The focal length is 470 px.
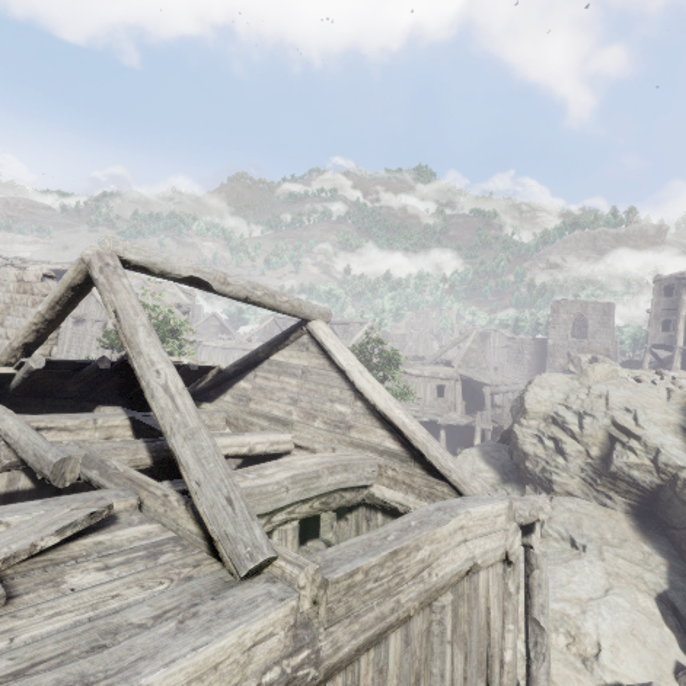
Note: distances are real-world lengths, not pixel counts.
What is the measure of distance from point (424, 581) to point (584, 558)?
10.6 meters

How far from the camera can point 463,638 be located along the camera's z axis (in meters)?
6.53

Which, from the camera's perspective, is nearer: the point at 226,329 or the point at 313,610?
the point at 313,610

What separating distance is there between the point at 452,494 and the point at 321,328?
4238 millimetres

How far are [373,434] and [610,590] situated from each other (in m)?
8.25

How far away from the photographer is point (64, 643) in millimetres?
3085

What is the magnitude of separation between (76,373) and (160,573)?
691 centimetres

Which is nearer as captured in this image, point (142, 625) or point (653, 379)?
point (142, 625)

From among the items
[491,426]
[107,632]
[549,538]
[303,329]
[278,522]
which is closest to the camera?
[107,632]

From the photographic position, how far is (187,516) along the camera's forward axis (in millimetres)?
5127

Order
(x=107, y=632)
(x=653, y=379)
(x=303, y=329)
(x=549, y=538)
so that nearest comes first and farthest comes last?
(x=107, y=632)
(x=303, y=329)
(x=549, y=538)
(x=653, y=379)

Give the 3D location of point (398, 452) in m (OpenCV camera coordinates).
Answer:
(0.97, 1.95, 8.69)

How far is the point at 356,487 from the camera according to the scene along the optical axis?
8542mm

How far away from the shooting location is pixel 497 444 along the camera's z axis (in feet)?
67.8

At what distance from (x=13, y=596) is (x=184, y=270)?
17.7ft

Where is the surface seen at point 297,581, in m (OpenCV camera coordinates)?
(-0.40, 2.03, 4.16)

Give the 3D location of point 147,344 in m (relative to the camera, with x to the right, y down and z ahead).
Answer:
(-2.41, 0.01, 5.64)

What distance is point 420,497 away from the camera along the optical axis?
821cm

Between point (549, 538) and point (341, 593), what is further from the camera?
point (549, 538)

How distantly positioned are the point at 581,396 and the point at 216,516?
1569 cm

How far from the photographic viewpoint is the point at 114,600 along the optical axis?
3.61 meters

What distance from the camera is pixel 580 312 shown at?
52.5 meters

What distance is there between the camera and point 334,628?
4.27 m
